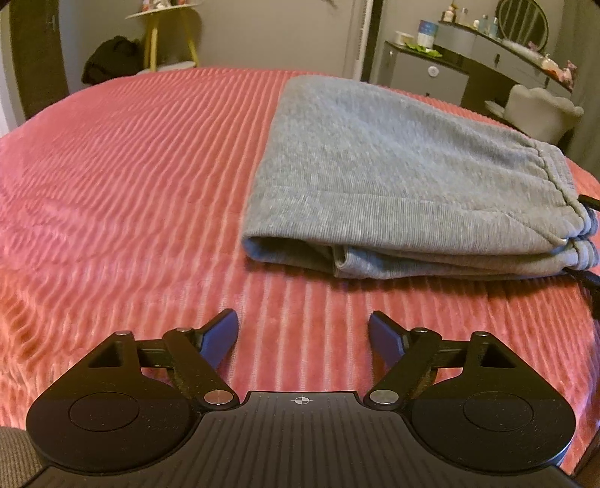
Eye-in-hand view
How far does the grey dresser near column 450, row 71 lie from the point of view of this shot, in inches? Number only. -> 40.6
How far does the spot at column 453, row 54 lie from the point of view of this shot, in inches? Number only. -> 41.0
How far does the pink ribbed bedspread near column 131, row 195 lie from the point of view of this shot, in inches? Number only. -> 8.2
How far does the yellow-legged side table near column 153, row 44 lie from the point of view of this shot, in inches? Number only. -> 42.5
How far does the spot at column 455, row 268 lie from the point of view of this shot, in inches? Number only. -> 6.2
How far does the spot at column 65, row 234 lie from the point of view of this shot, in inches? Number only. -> 6.8
